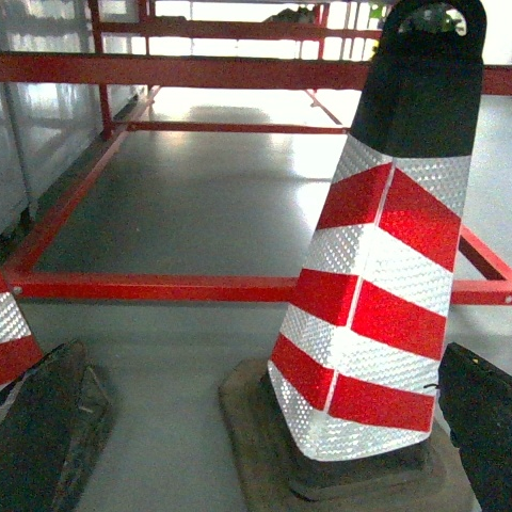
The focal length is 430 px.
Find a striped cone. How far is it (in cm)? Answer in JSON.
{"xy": [357, 354], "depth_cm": 52.6}
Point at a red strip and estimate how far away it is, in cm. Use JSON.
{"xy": [362, 402], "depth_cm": 54.7}
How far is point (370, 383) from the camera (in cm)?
54.0
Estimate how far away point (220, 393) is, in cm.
77.0
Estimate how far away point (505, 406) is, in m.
0.082
